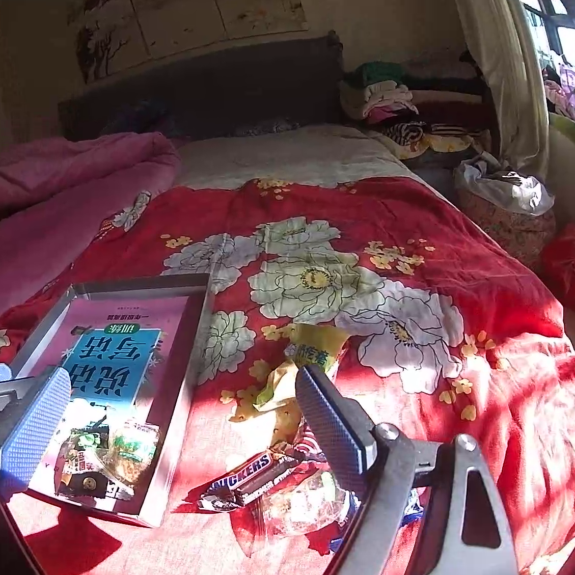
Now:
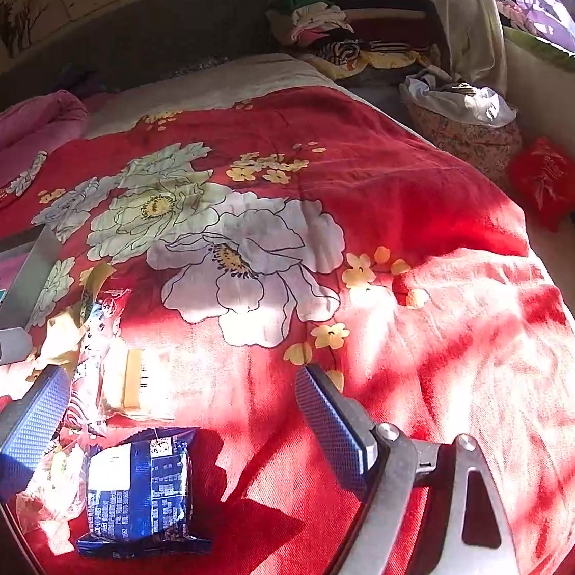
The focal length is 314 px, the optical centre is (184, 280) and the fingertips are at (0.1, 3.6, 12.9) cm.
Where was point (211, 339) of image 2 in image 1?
[395, 388]
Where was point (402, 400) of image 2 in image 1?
[503, 422]
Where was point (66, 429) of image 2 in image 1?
[304, 459]
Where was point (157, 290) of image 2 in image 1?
[354, 351]
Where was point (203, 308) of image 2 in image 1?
[387, 366]
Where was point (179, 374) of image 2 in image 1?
[377, 413]
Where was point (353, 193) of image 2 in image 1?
[470, 292]
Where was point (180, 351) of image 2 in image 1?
[375, 396]
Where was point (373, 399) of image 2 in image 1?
[489, 421]
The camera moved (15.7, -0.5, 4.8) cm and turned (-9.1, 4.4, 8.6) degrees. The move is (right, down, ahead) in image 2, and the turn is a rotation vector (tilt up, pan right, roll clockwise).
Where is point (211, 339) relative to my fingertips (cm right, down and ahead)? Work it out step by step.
In image 1: (395, 388)
Lens distortion: too large to triangulate
Depth ≈ 18.7 cm
Right of the camera = (x − centre x) × depth ÷ focal length = (211 − 184) × 18.7 ÷ 314 = 1.6 cm
Down from the camera = (y − centre y) × depth ÷ focal length = (339 − 280) × 18.7 ÷ 314 = 3.5 cm
From the fingertips = (right, down, depth) − fingertips = (1.6, 3.5, 18.7) − (0.1, 3.6, 12.9) = (1.5, -0.1, 5.8) cm
If I closed now, would that point be between the fingertips? no
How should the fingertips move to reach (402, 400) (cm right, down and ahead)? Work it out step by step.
In image 1: (503, 422)
Lens distortion: too large to triangulate
Depth ≈ 11.4 cm
Right of the camera ≈ 10.3 cm
Down from the camera ≈ 5.7 cm
From the fingertips = (right, down, depth) − fingertips = (10.3, 5.7, 11.4) − (0.1, 3.6, 12.9) = (10.2, 2.1, -1.5) cm
If I closed now, would that point be between the fingertips? no
